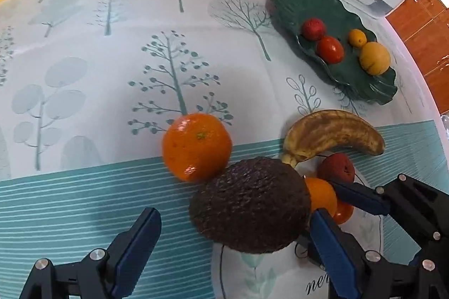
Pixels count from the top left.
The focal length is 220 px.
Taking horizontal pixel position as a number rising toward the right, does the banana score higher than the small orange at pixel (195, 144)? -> yes
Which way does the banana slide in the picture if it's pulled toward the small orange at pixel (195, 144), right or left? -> left
